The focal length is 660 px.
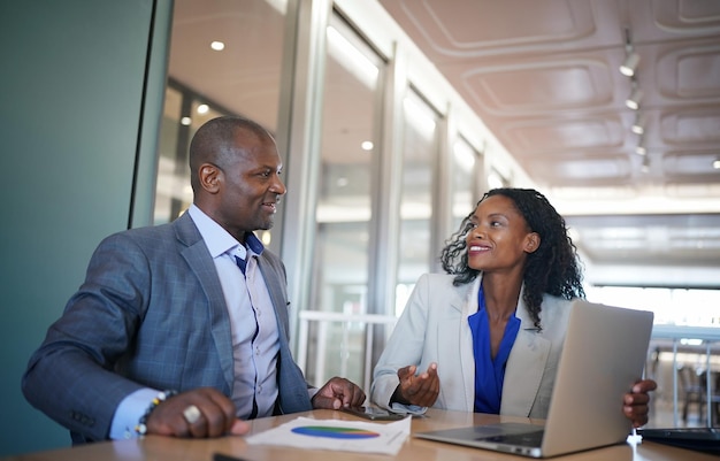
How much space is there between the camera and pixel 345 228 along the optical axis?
4.72 metres

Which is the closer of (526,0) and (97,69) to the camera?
(97,69)

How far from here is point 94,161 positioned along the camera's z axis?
2189mm

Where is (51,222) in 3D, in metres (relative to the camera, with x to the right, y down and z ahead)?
(-0.95, -0.02, 2.03)

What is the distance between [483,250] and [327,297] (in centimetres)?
249

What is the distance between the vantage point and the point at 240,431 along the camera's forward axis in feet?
3.29

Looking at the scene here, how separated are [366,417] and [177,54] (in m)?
1.88

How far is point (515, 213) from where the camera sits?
2.23m

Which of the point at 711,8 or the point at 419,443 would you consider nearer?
the point at 419,443

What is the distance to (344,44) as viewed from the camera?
4.49m

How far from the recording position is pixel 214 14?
300cm

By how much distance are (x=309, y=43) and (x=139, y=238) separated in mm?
2690

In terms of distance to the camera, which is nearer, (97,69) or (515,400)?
(515,400)

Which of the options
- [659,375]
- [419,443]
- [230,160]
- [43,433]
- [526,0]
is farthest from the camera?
[659,375]

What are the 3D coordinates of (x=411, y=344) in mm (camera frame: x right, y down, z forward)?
(156, 346, 2004)

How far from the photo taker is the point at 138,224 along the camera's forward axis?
2359mm

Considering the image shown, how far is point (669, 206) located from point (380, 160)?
22.1 feet

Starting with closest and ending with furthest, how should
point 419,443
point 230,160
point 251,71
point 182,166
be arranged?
point 419,443
point 230,160
point 182,166
point 251,71

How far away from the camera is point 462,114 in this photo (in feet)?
22.2

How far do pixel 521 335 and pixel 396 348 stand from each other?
1.23 feet

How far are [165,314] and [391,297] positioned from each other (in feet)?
12.4

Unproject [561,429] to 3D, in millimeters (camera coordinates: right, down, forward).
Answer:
(315, 310, 1027)

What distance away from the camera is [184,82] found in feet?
8.89
